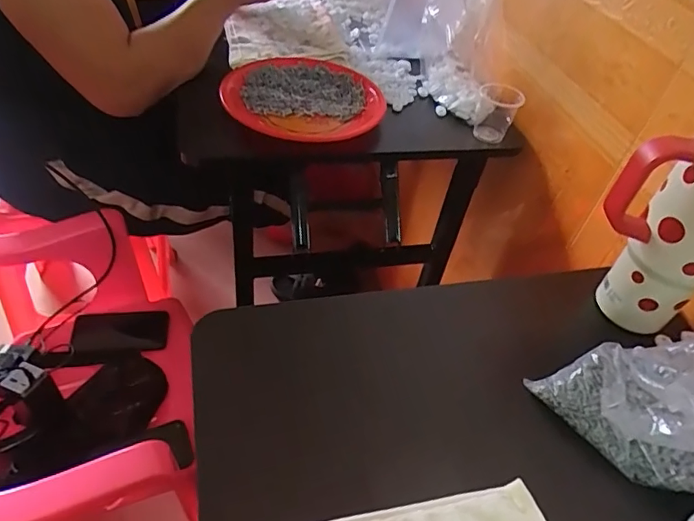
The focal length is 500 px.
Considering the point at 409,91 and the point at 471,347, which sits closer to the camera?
the point at 471,347

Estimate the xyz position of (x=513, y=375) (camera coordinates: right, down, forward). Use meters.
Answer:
(0.170, 0.117, 0.514)

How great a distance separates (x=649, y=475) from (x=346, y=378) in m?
0.268

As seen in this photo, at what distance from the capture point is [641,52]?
58.6cm

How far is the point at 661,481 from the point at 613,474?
0.122ft

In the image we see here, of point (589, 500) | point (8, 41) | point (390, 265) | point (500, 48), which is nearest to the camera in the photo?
point (589, 500)

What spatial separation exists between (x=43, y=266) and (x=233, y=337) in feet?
4.176

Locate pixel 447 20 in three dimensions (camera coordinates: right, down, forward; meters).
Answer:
(0.160, -0.382, 0.804)

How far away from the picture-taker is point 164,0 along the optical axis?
1.183 m

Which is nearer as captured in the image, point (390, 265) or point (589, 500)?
point (589, 500)

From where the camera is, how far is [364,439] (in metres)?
0.538

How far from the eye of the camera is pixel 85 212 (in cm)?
89.8

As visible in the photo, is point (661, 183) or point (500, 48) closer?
point (661, 183)

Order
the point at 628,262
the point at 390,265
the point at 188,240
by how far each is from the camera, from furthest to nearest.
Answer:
the point at 188,240
the point at 390,265
the point at 628,262

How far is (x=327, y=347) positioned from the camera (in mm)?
492

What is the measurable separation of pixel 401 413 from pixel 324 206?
436 mm

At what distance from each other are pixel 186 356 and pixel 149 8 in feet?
2.902

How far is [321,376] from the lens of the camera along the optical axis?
1.659ft

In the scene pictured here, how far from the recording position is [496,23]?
0.766 m

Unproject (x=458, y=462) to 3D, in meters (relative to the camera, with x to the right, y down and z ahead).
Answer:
(0.119, 0.214, 0.536)

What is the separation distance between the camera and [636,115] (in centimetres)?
59.8

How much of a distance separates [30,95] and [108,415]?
527mm

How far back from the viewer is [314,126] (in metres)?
0.730
